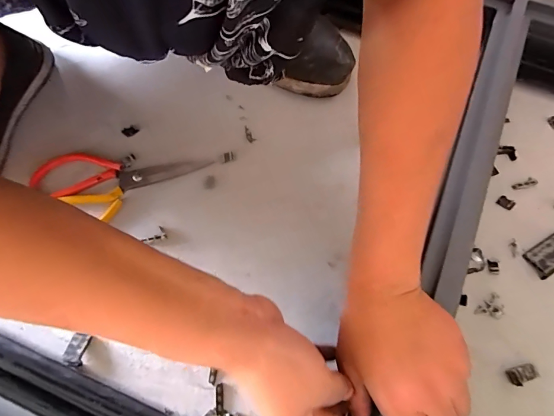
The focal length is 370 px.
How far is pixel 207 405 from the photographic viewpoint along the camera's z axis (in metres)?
0.343

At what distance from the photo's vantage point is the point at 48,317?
0.203 meters

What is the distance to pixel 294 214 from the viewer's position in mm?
406

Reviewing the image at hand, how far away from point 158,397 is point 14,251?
0.215 m

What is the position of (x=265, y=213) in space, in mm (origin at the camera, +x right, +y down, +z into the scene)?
(-13, 6, 409)

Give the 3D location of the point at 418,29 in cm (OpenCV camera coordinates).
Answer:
(8.4, -10.6, 22.3)

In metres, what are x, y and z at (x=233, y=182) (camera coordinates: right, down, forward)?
(-0.050, -0.029, 0.420)

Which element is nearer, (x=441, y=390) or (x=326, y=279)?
(x=441, y=390)

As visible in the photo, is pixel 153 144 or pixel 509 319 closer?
pixel 509 319

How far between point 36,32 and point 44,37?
0.011m

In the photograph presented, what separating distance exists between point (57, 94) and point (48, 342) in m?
0.298

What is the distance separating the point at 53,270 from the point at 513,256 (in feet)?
1.389

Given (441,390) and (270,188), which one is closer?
(441,390)

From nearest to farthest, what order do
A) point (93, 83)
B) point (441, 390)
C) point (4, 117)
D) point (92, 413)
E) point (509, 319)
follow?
1. point (441, 390)
2. point (92, 413)
3. point (509, 319)
4. point (4, 117)
5. point (93, 83)

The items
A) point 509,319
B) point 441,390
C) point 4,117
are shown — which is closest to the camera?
point 441,390

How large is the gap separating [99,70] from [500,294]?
0.539 meters

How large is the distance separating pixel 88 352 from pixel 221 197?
206 mm

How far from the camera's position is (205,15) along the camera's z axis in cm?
14.5

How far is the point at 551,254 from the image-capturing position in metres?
0.383

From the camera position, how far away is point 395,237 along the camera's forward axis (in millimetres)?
265

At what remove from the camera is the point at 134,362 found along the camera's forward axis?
0.355 meters

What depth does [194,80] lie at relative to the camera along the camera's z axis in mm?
471

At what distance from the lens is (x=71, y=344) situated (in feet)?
1.147
